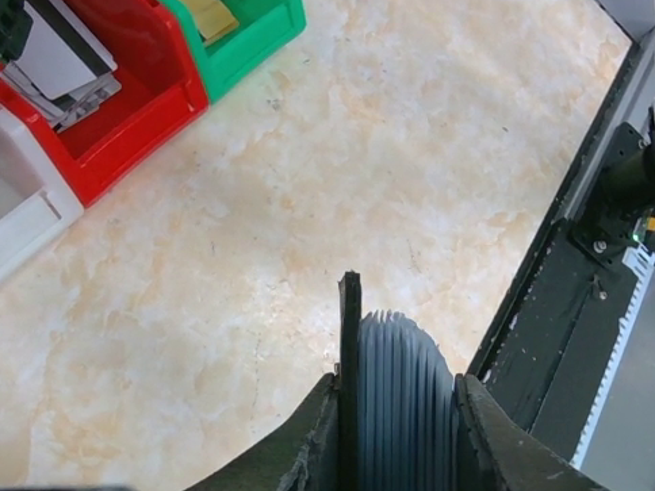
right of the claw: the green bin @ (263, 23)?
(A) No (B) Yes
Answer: (A)
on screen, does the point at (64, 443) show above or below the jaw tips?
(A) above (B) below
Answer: (B)
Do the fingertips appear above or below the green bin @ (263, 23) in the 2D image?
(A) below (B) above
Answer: (A)
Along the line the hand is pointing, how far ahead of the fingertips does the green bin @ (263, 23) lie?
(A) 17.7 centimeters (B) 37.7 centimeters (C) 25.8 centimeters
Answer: (B)
